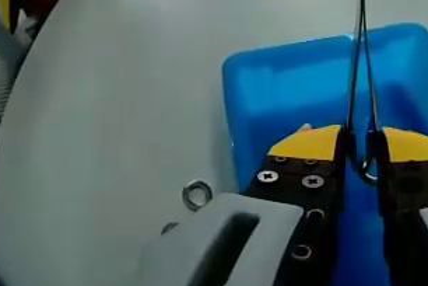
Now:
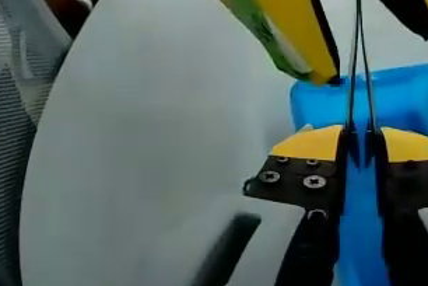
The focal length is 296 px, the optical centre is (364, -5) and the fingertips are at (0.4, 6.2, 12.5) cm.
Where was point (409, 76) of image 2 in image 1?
[384, 39]
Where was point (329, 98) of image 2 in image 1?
[276, 73]
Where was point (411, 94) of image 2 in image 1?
[390, 62]
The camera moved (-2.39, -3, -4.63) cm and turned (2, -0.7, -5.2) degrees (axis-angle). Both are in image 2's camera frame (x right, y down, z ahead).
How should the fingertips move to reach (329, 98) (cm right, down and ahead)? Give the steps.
Same point in image 1: (276, 73)
Lens distortion: small
Corrected for the turn = (276, 73) rotated by (-2, 0.7, 5.2) degrees = (272, 76)
Parallax in x = 272 − 329 = -57 px
Pixels from centre = 272 − 364 = -92 px
Depth = (focal length × move right − pixels from centre × move ahead) ÷ parallax = (296 × (-2.39) − (-92) × (-4.63)) ÷ (-57) = (-707.44 − 425.96) ÷ (-57) = -1133.4 ÷ (-57) = 19.9 cm
Right of the camera ≈ -2.5 cm
Down from the camera ≈ 7.3 cm
From the fingertips = (right, down, depth) − fingertips = (-2.5, 7.3, 19.9) − (0.4, 6.2, 12.5) = (-2.9, 1.1, 7.4) cm
Would the fingertips close on that exact spot? no
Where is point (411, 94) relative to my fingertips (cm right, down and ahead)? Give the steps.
Same point in image 1: (390, 62)
Lens distortion: too large to triangulate
Depth ≈ 23.7 cm
Right of the camera ≈ 4.0 cm
Down from the camera ≈ 8.4 cm
From the fingertips = (right, down, depth) − fingertips = (4.0, 8.4, 23.7) − (0.4, 6.2, 12.5) = (3.6, 2.2, 11.2) cm
Would the fingertips close on that exact spot? no
